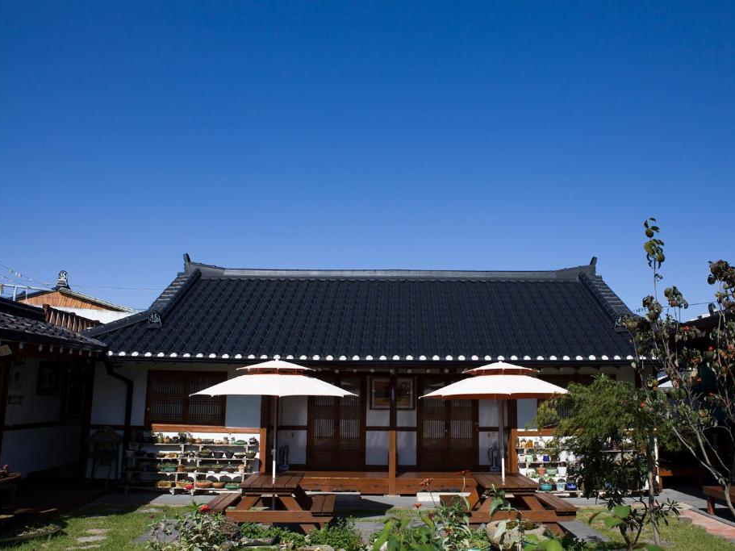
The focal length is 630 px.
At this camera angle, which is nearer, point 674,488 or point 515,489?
point 515,489

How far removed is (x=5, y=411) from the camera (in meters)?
10.3

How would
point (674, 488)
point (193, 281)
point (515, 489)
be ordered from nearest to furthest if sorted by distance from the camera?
point (515, 489)
point (674, 488)
point (193, 281)

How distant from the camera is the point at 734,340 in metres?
4.99

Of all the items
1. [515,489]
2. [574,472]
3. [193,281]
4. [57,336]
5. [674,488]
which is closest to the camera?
[574,472]

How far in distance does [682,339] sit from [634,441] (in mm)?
1297

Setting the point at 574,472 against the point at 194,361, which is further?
the point at 194,361

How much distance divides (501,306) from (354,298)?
3274 mm

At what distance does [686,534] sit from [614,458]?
8.19ft

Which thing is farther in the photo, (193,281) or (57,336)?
(193,281)

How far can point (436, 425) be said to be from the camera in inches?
491

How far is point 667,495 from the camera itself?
37.1ft

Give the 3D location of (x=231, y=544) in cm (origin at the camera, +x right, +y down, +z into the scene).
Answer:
(-137, 272, 645)

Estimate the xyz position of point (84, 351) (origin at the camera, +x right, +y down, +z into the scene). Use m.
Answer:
(-4.73, 1.27, 10.72)

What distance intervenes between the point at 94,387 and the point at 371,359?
5294 millimetres

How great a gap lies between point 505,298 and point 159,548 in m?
9.78

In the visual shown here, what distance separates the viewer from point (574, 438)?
6808 millimetres

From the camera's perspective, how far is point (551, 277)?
15.5 m

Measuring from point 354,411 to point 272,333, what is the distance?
224 centimetres

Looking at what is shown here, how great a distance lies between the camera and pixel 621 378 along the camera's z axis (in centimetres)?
1199

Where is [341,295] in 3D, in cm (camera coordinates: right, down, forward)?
(-59, 47, 1456)

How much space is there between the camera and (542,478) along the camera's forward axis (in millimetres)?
11575

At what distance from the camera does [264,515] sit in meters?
8.18
